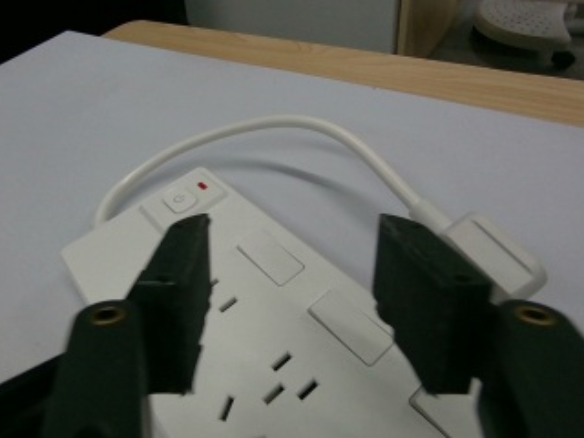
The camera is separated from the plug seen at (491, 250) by 145 millimetres.
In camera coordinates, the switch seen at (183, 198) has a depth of 193 millimetres.
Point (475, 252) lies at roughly 145 millimetres from the camera.
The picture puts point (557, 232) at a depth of 193 millimetres.
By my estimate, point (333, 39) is 1443 millimetres from the camera.
